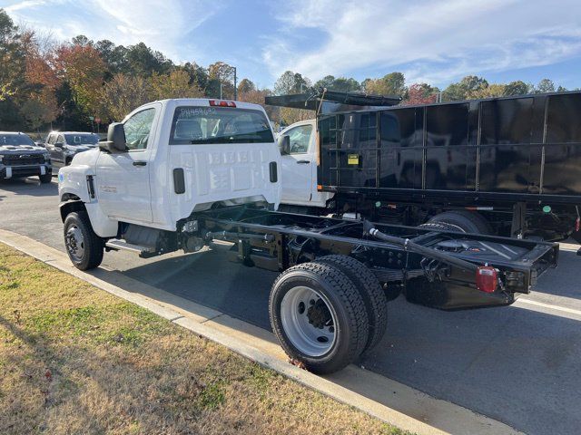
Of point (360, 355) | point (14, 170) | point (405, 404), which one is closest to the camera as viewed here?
point (405, 404)

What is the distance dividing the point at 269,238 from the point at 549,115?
3792mm

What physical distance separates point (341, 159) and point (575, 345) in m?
4.56

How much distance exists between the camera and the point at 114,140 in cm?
530

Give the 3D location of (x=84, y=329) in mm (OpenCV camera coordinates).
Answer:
(-1875, 1022, 4188)

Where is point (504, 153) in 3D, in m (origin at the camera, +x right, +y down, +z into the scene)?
(2.80, -0.84, 6.02)

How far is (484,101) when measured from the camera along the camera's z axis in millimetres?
6051

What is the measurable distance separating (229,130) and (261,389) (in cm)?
336

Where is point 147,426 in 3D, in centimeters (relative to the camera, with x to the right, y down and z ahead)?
(-89, 130, 285)

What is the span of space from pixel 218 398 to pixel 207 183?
2.78 metres

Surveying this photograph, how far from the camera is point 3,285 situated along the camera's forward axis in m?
5.35

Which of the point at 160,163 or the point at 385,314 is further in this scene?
the point at 160,163

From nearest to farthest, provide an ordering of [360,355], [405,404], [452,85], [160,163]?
[405,404], [360,355], [160,163], [452,85]

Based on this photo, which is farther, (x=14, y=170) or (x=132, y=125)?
(x=14, y=170)

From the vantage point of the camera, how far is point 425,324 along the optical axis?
4.75 meters

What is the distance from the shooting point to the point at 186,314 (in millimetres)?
4852

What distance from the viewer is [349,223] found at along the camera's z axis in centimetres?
517

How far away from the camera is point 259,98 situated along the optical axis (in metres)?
60.2

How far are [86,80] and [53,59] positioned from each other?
610cm

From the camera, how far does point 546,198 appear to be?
229 inches

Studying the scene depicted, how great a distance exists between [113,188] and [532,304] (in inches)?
202

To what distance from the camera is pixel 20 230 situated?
30.4ft

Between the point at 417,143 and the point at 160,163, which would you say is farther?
the point at 417,143
